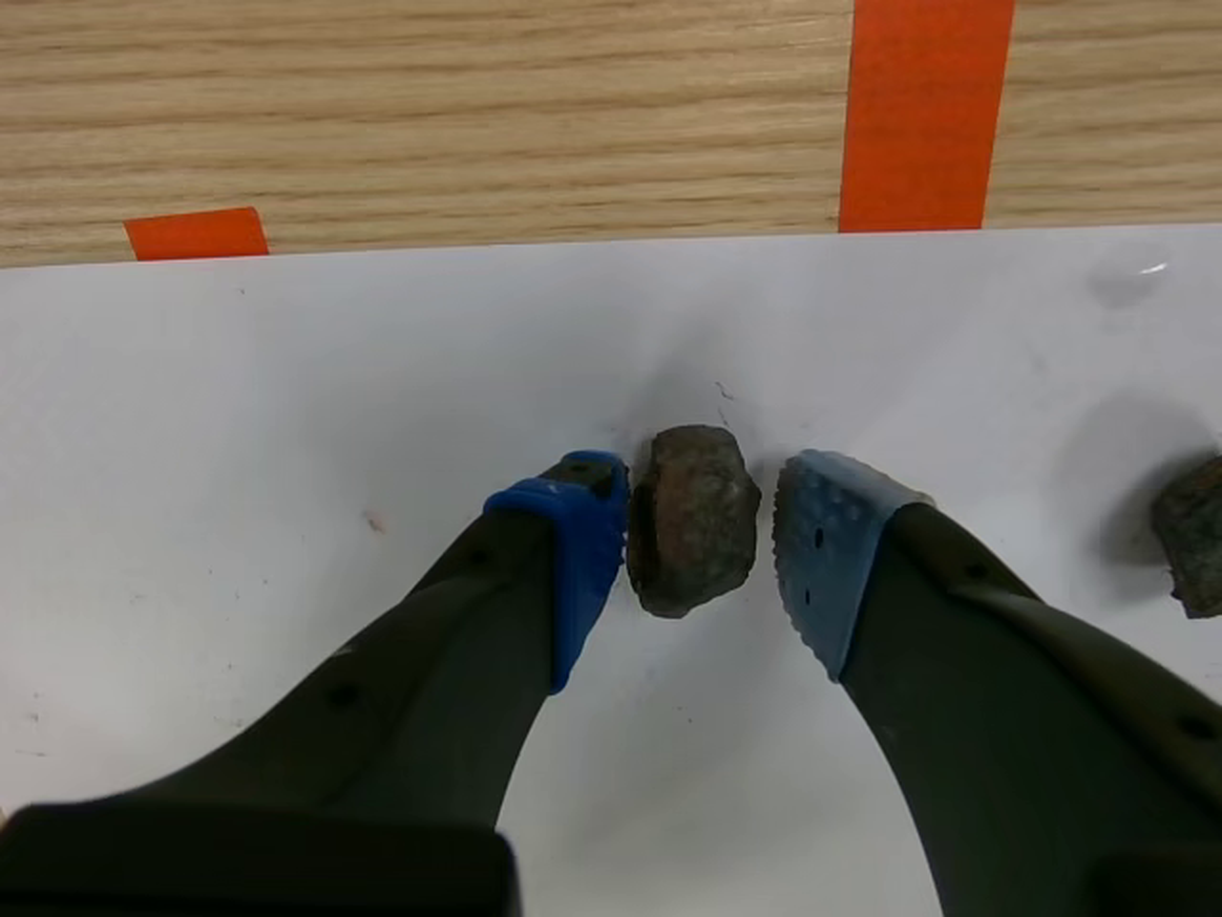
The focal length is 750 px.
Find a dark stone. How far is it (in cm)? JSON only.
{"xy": [694, 511], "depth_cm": 12.1}
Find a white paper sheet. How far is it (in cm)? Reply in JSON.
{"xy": [210, 419], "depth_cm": 12.1}
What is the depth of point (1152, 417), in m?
0.119
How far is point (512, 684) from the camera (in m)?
0.100
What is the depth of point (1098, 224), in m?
0.108
